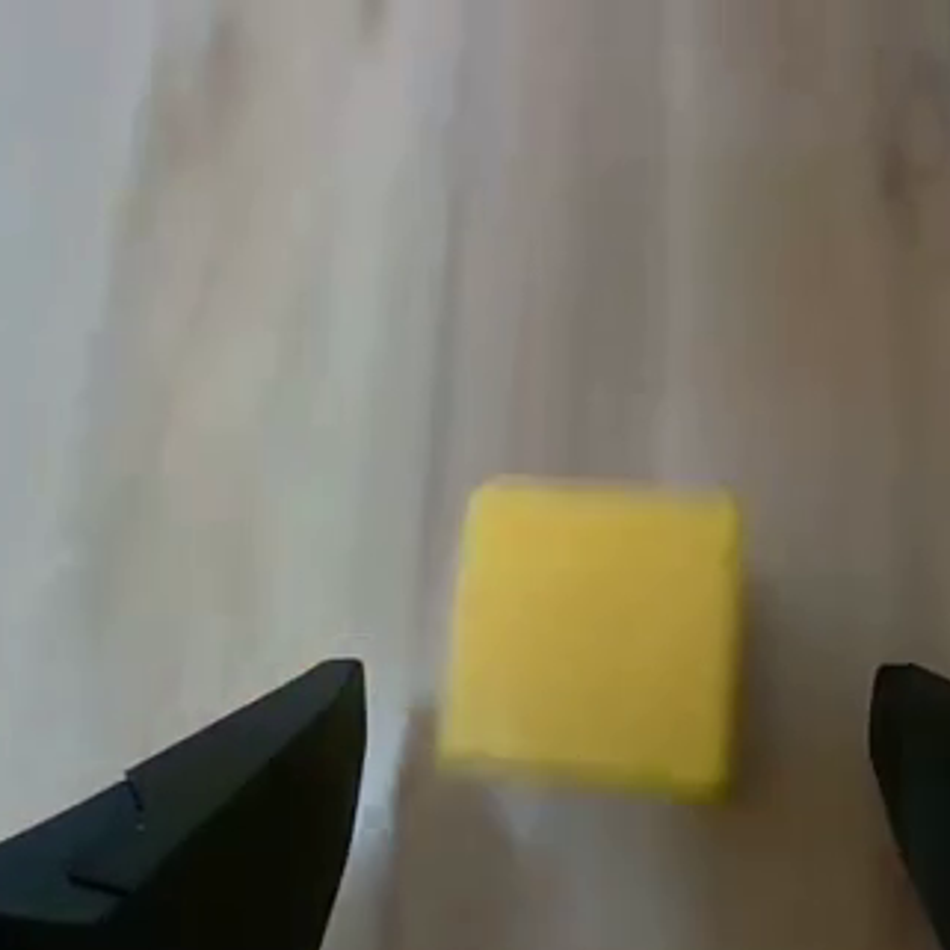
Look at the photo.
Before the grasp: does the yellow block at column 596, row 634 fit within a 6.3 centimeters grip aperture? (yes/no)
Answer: Yes.
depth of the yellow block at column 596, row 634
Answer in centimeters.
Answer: 9.8 centimeters.
